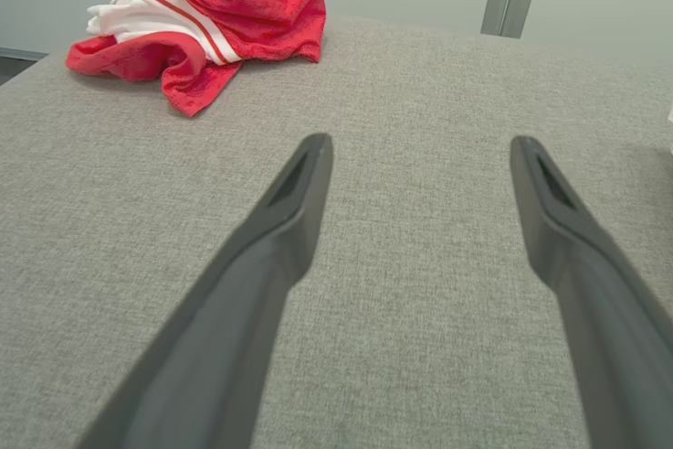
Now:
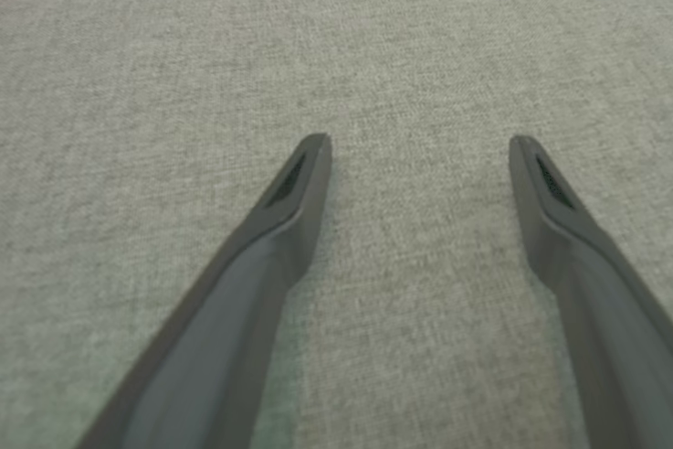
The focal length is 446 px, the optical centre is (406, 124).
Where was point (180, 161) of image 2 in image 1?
[431, 149]
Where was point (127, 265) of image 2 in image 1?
[417, 176]
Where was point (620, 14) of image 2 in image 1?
[630, 142]
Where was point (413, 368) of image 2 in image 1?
[510, 227]
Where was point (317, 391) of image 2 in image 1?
[479, 224]
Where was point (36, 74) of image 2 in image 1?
[369, 104]
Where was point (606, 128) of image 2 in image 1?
[603, 183]
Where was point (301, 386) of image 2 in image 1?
[474, 221]
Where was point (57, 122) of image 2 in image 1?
[382, 124]
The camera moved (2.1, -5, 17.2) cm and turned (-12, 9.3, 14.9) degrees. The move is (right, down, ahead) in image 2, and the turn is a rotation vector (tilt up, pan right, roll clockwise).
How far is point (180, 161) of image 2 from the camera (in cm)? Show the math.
Match in image 1: (431, 149)
Lens distortion: small
Corrected for the turn = (431, 149) rotated by (12, -9.3, -14.9) degrees = (352, 58)
Shift in x = 352 − 180 = 172 px
Pixels from centre = 352 − 406 = -54 px
Depth = (focal length × move right − pixels from centre × move ahead) ÷ shift = (446 × 2.1 − (-54) × 17.2) ÷ 172 = (936.6 − (-928.8)) ÷ 172 = 1865.4 ÷ 172 = 10.8 cm
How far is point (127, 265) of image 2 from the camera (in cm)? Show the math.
Match in image 1: (417, 176)
Lens distortion: small
Corrected for the turn = (417, 176) rotated by (12, -9.3, -14.9) degrees = (346, 88)
Shift in x = 346 − 127 = 219 px
Pixels from centre = 346 − 406 = -60 px
Depth = (focal length × move right − pixels from centre × move ahead) ÷ shift = (446 × 2.1 − (-60) × 17.2) ÷ 219 = (936.6 − (-1032)) ÷ 219 = 1968.6 ÷ 219 = 9.0 cm
